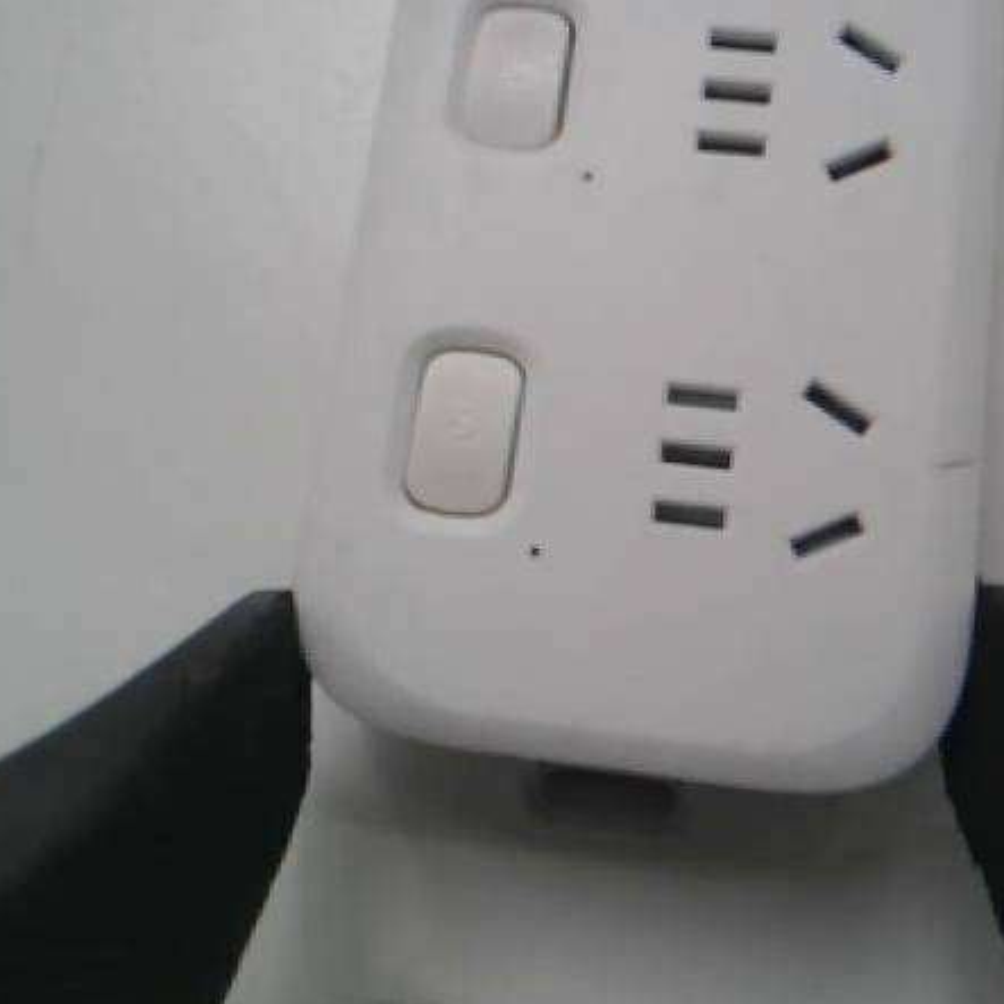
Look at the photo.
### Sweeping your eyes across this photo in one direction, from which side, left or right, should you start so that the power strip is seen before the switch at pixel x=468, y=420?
right

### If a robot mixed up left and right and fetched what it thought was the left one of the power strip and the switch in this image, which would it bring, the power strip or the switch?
the power strip

